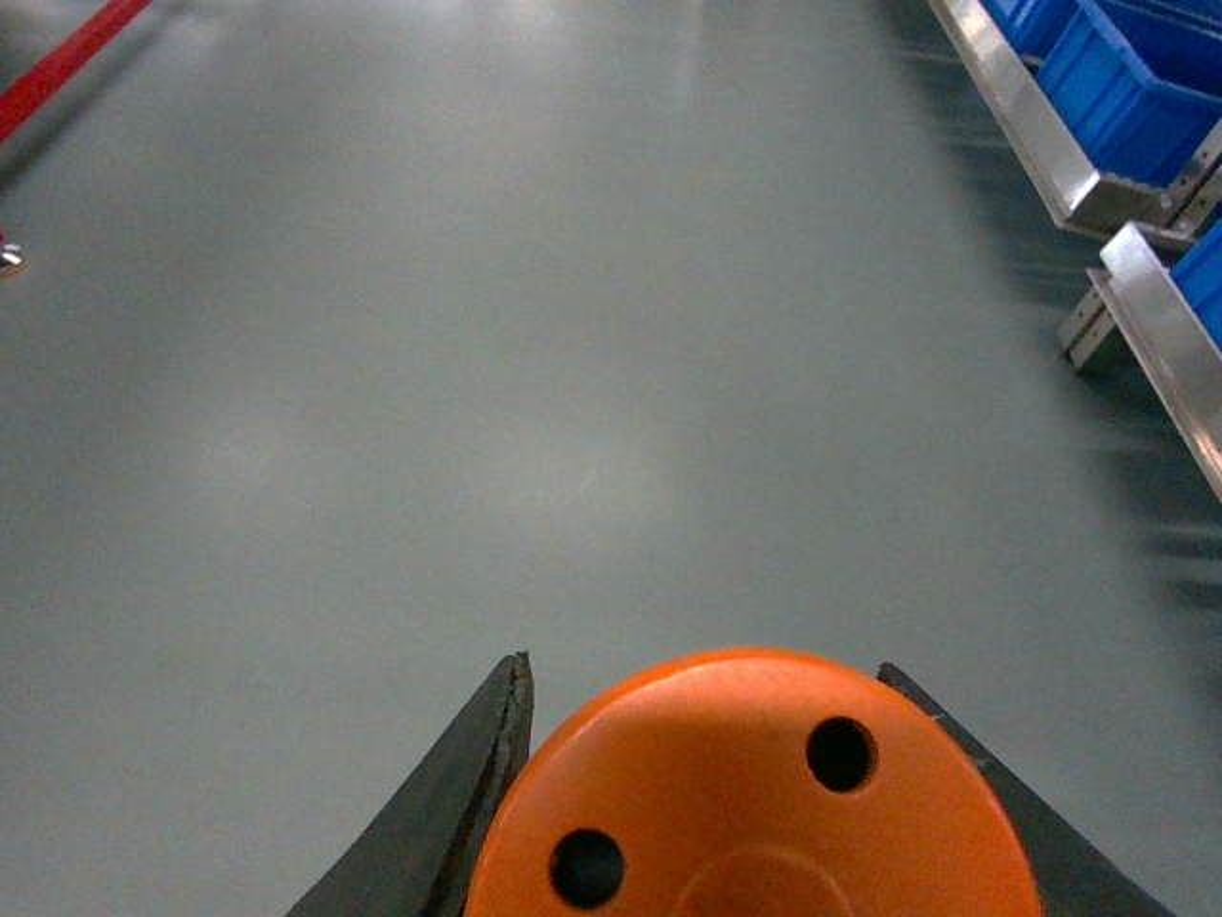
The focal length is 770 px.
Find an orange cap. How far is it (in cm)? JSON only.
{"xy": [736, 782], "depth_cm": 6.3}
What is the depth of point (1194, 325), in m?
1.137
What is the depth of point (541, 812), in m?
0.073
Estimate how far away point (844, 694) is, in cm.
7.4
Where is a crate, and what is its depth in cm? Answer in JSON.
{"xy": [1131, 75], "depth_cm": 134.4}
